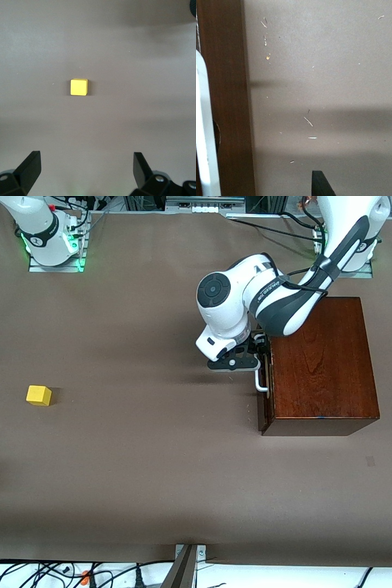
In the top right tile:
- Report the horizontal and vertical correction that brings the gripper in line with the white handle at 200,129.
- Shift it 3.3 centimetres to the left and 4.6 centimetres up.
